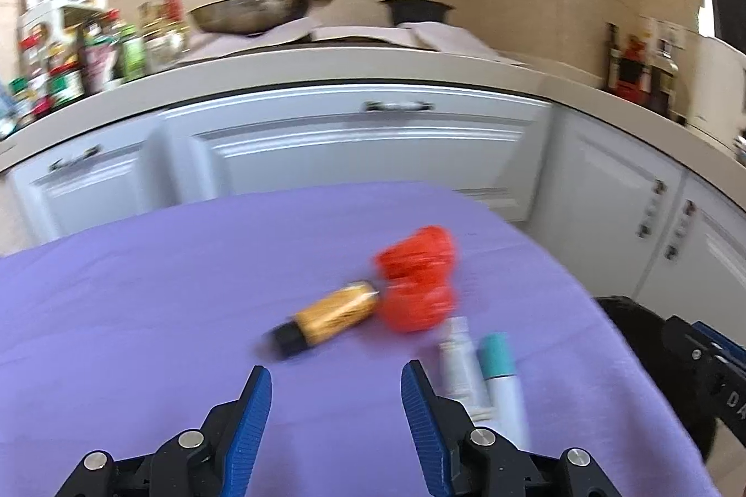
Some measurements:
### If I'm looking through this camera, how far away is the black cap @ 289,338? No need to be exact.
Approx. 20 centimeters.

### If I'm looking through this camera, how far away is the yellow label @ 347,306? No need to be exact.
Approx. 21 centimeters.

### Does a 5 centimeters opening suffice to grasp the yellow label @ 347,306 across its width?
Yes.

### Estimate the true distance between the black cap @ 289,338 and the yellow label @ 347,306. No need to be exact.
Approx. 4 centimeters.

